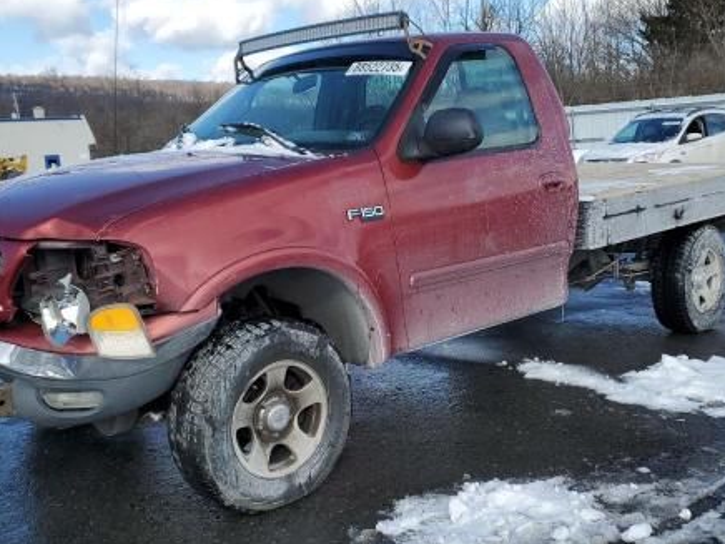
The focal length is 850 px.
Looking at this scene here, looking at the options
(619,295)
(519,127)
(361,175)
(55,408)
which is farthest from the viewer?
(619,295)

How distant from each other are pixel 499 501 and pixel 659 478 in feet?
2.48

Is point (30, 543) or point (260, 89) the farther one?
point (260, 89)

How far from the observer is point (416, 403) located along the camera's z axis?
16.8ft

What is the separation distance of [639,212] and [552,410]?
140 centimetres

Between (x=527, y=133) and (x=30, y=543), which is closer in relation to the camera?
(x=30, y=543)

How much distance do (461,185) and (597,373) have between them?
1993mm

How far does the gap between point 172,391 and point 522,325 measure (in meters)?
4.19

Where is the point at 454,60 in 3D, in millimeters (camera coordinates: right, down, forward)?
(470, -1074, 4358)

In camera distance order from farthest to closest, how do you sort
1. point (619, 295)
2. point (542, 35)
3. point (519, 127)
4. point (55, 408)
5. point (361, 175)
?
point (542, 35) → point (619, 295) → point (519, 127) → point (361, 175) → point (55, 408)

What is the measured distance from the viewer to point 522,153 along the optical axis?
14.8 ft

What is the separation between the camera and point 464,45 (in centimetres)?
445

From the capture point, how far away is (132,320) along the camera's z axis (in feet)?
9.97

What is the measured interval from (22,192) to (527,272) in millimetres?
2521

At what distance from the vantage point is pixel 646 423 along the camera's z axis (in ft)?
14.6

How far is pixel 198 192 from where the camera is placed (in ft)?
10.8

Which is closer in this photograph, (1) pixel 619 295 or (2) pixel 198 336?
(2) pixel 198 336

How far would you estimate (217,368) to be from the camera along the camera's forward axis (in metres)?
3.29

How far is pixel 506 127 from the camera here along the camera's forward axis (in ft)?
14.9

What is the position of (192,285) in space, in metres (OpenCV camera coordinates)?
(-0.63, 0.05, 3.17)

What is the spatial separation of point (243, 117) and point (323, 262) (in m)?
1.48

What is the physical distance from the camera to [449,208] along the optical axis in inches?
160

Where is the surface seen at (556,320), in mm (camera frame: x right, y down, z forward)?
(1618, 403, 7120)
